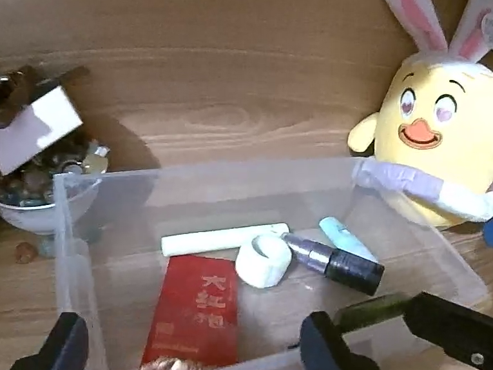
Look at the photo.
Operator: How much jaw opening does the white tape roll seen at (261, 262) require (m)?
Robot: About 0.038 metres
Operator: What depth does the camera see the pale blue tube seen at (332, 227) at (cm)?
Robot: About 33.8 centimetres
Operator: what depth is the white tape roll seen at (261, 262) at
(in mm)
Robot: About 280 millimetres
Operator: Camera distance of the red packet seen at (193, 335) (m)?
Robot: About 0.231 metres
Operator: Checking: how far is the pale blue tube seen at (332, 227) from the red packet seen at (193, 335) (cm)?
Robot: About 17.5 centimetres
